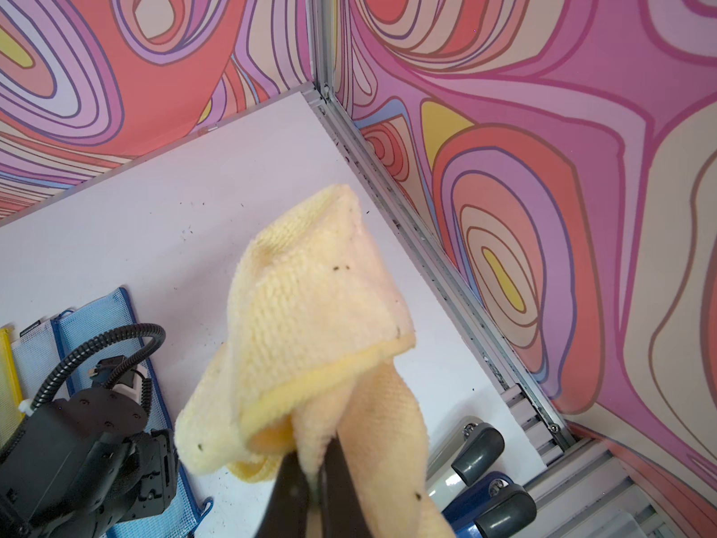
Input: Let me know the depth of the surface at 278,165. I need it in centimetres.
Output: Its depth is about 55.0 centimetres.
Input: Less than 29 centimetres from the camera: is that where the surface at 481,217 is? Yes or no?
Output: no
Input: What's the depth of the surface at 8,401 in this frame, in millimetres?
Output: Roughly 373 millimetres.
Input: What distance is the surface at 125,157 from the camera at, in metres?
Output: Approximately 0.548 metres.
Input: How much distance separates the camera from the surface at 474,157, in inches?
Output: About 14.8 inches.
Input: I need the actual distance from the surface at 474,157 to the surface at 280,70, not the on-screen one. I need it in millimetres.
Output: ~450 millimetres
